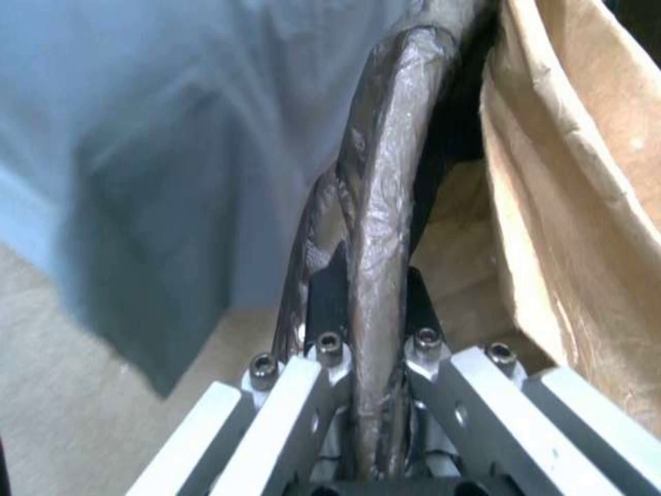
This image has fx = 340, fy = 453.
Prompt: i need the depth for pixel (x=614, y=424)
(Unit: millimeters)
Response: 72

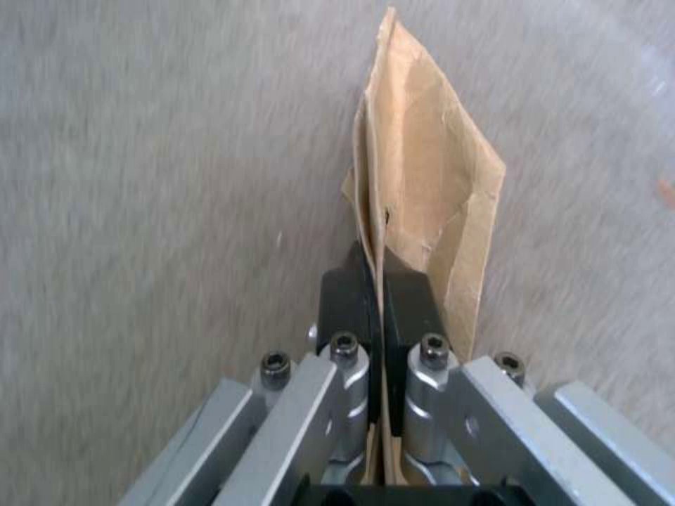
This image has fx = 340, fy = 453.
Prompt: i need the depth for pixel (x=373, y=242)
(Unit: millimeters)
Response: 130

